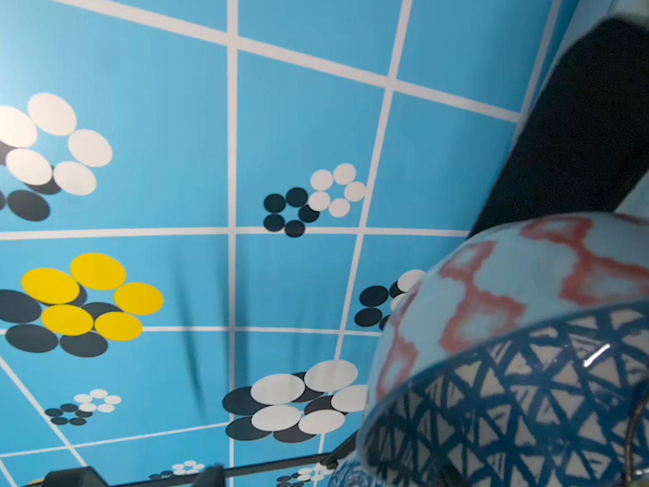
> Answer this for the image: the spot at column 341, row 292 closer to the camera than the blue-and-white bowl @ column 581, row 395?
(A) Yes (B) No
B
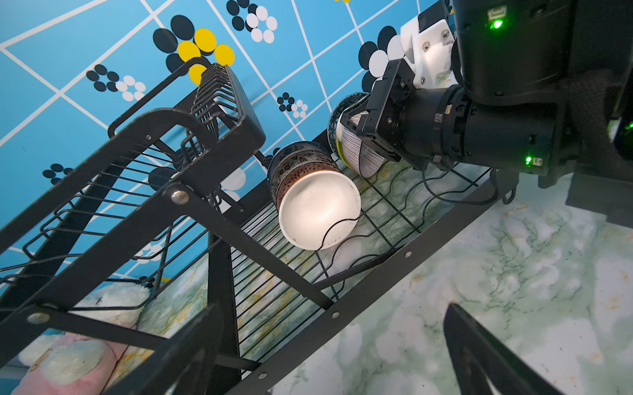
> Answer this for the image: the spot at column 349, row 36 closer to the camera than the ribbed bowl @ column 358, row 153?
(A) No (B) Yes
A
